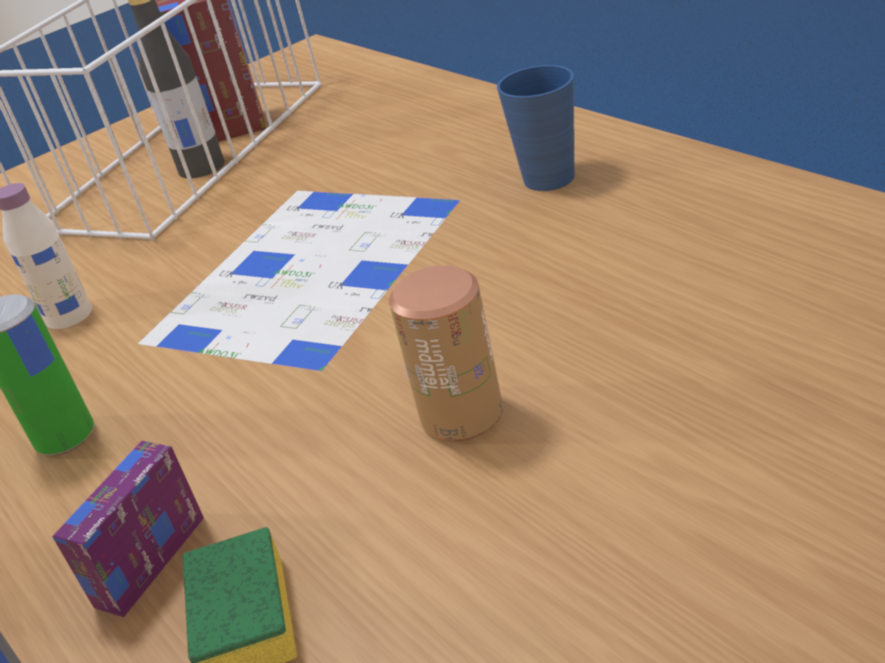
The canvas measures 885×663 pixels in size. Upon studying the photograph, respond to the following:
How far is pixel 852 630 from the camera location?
591mm

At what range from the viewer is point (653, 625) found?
62.0cm

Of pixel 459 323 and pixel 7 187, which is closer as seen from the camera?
pixel 459 323

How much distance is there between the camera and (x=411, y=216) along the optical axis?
109.2cm

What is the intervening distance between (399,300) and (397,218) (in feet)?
1.221

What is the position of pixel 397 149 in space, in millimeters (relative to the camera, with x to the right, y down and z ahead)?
(-53, -217, 1234)

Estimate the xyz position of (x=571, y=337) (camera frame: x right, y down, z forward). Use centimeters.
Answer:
(10.8, 0.5, 86.8)

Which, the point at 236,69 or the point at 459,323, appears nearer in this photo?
the point at 459,323

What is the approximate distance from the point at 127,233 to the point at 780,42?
282.5 centimetres

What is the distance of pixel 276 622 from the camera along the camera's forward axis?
63.5 centimetres

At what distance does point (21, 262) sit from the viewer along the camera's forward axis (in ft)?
3.269

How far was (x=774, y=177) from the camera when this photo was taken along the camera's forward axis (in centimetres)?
101.8

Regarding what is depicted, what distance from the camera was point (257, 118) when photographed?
1.353 metres

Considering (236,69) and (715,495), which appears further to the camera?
(236,69)

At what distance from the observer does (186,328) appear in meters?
0.994

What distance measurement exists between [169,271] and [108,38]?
14.033ft

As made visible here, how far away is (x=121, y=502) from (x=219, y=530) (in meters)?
0.090
